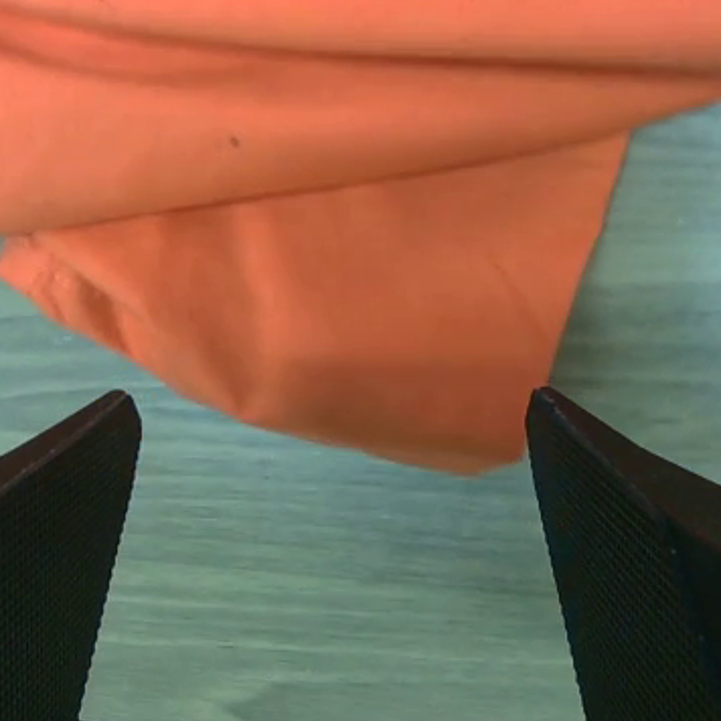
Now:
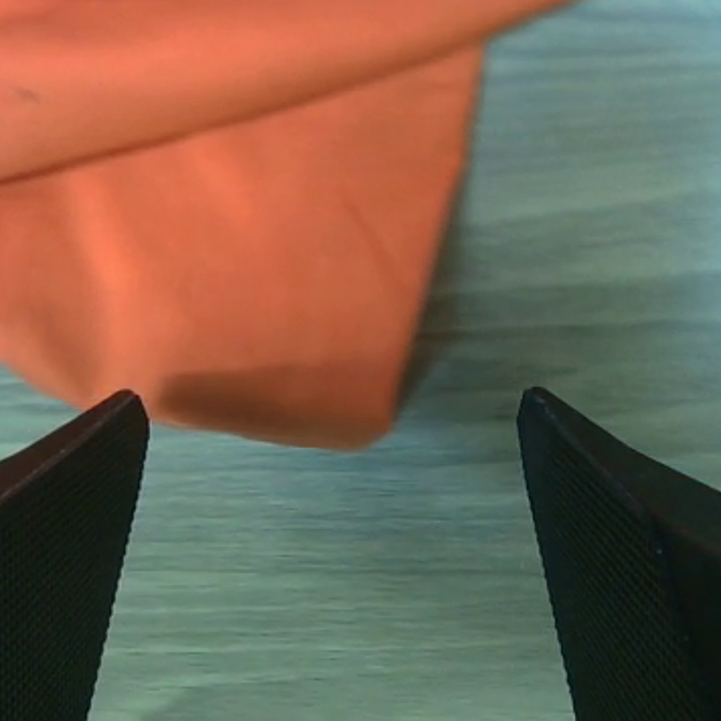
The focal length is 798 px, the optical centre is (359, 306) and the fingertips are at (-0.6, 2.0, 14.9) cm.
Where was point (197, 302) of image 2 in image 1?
[347, 330]
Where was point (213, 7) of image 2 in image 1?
[404, 81]
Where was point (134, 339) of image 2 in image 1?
[285, 358]
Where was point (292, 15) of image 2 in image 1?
[473, 94]
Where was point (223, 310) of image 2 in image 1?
[370, 340]
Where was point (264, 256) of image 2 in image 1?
[414, 294]
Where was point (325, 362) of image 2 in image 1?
[460, 392]
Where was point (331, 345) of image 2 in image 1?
[467, 378]
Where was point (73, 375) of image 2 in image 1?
[229, 386]
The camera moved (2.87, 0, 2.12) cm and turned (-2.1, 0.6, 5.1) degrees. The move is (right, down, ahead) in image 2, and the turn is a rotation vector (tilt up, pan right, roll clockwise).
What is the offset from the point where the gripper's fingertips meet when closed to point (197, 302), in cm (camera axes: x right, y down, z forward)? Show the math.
Match in image 1: (347, 330)
Lens distortion: small
Without the rotation = (347, 330) rotated by (2.1, -0.6, -5.1) degrees = (340, 302)
Parallax in x = 340 - 197 = 143 px
Pixels from centre = 340 - 359 = -19 px
Depth = (focal length * move right - pixels from centre * move ahead) / parallax = (798 * 2.87 - (-19) * 2.12) / 143 = (2290.26 - (-40.28)) / 143 = 2330.54 / 143 = 16.3 cm
Right of the camera = (x - centre x) * depth / focal length = (197 - 359) * 16.3 / 798 = -3.3 cm
Down from the camera = (y - centre y) * depth / focal length = (302 - 306) * 16.3 / 798 = -0.1 cm
From the fingertips = (right, down, depth) - fingertips = (-3.3, -0.1, 16.3) - (-0.6, 2.0, 14.9) = (-2.7, -2.1, 1.4) cm
Between the fingers? no
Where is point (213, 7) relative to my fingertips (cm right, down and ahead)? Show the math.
Match in image 1: (404, 81)
Lens distortion: small
Without the rotation = (404, 81) rotated by (2.1, -0.6, -5.1) degrees = (374, 46)
Parallax in x = 374 - 213 = 161 px
Pixels from centre = 374 - 359 = 15 px
Depth = (focal length * move right - pixels from centre * move ahead) / parallax = (798 * 2.87 - 15 * 2.12) / 161 = (2290.26 - 31.8) / 161 = 2258.46 / 161 = 14.0 cm
Right of the camera = (x - centre x) * depth / focal length = (213 - 359) * 14.0 / 798 = -2.6 cm
Down from the camera = (y - centre y) * depth / focal length = (7 - 306) * 14.0 / 798 = -5.2 cm
From the fingertips = (right, down, depth) - fingertips = (-2.6, -5.2, 14.0) - (-0.6, 2.0, 14.9) = (-2.0, -7.2, -0.9) cm
Between the fingers? no
